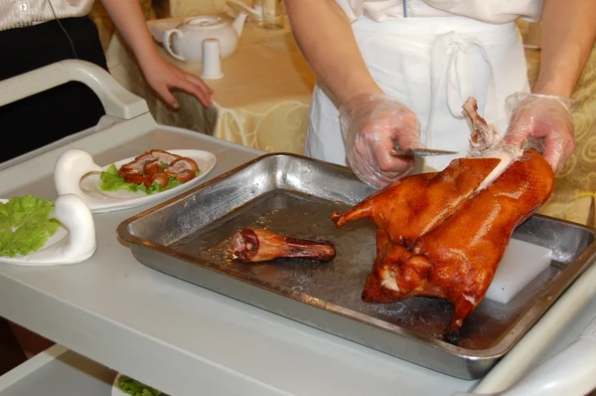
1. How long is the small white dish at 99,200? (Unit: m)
Taking its longest dimension, the small white dish at 99,200 measures about 0.2 m.
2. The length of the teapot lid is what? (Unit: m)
End to end, the teapot lid spans about 0.1 m.
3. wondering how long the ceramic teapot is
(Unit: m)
A ruler laid along the ceramic teapot would read about 0.2 m.
